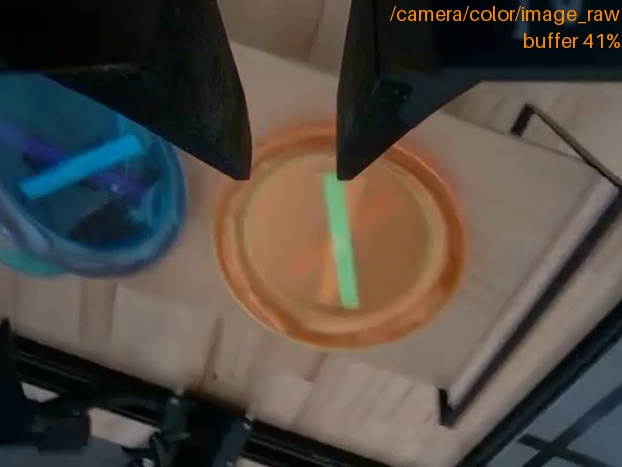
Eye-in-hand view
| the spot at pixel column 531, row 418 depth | 51.4 centimeters |
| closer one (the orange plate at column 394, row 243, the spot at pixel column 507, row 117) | the orange plate at column 394, row 243 |
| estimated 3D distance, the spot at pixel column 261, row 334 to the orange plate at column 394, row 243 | 31.8 centimeters |
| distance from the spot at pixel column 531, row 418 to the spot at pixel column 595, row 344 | 13.9 centimeters |
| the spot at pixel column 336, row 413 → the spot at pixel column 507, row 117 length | 44.4 centimeters |
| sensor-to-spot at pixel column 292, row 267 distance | 28.3 centimeters |
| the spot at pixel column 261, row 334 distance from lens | 53.2 centimeters |
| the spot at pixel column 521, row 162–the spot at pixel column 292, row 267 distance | 15.4 centimeters |
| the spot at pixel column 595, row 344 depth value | 43.8 centimeters |
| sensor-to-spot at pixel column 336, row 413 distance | 58.8 centimeters |
